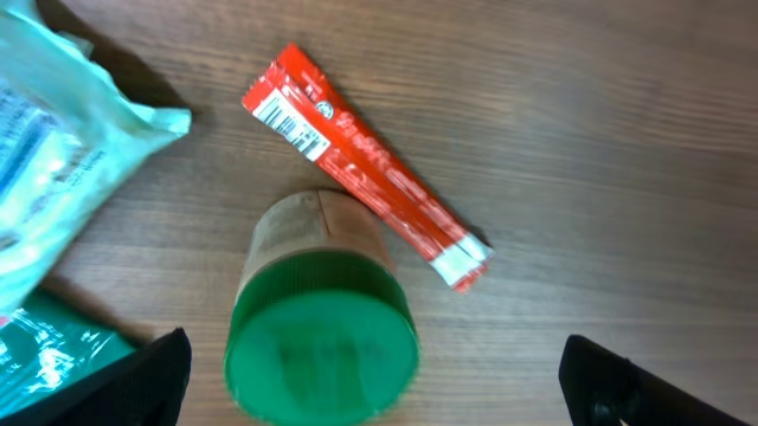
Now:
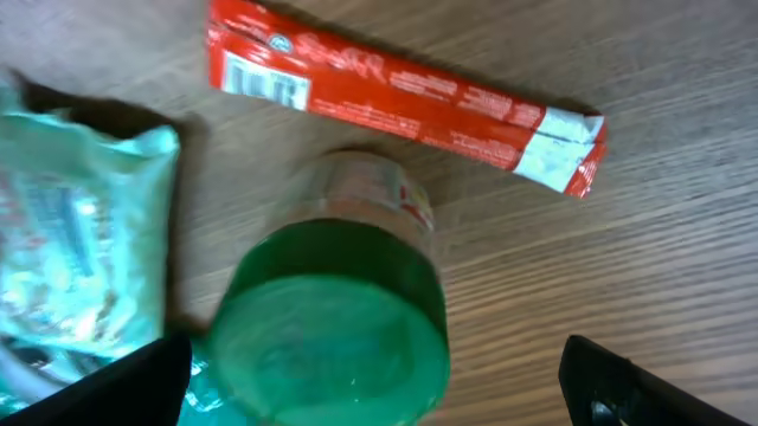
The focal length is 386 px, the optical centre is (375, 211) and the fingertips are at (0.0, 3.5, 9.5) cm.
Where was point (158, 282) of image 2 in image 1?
[70, 239]
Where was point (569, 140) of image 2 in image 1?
[470, 256]
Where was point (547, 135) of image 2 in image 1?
[460, 248]
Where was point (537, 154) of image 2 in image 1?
[448, 257]
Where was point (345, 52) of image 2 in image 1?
[367, 139]
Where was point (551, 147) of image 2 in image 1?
[459, 256]
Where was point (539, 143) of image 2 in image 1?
[453, 251]
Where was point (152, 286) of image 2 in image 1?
[64, 242]
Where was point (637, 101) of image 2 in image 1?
[510, 246]
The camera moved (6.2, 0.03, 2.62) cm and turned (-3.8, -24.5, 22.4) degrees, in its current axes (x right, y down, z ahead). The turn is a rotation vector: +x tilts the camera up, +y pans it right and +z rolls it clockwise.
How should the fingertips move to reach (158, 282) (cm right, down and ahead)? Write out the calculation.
Match in image 1: (70, 239)
Lens distortion: small
With the camera's turn undone = (70, 239) rotated by (3.8, 24.5, -22.4) degrees = (299, 275)
Disparity in x = 299 - 158 = 141 px
Pixels from centre = 299 - 375 = -76 px
Depth = (focal length * move right - pixels from centre * move ahead) / disparity = (386 * 6.2 - (-76) * 2.62) / 141 = (2393.2 - (-199.12)) / 141 = 2592.32 / 141 = 18.4 cm
Right of the camera ~ -10.5 cm
Down from the camera ~ 3.4 cm
From the fingertips = (right, down, depth) - fingertips = (-10.5, 3.4, 18.4) - (0.0, 3.5, 9.5) = (-10.5, -0.1, 8.9) cm
Would closing now pinch that exact spot? no
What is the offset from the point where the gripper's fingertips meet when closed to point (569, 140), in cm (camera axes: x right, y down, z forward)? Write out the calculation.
Match in image 1: (470, 256)
Lens distortion: small
With the camera's turn undone = (470, 256) rotated by (3.8, 24.5, -22.4) degrees = (683, 152)
Disparity in x = 683 - 569 = 114 px
Pixels from centre = 683 - 375 = 308 px
Depth = (focal length * move right - pixels from centre * move ahead) / disparity = (386 * 6.2 - 308 * 2.62) / 114 = (2393.2 - 806.96) / 114 = 1586.24 / 114 = 13.9 cm
Right of the camera = (x - centre x) * depth / focal length = (569 - 375) * 13.9 / 386 = 7.0 cm
Down from the camera = (y - centre y) * depth / focal length = (140 - 211) * 13.9 / 386 = -2.6 cm
From the fingertips = (right, down, depth) - fingertips = (7.0, -2.6, 13.9) - (0.0, 3.5, 9.5) = (7.0, -6.1, 4.4) cm
Would closing now pinch that exact spot? no
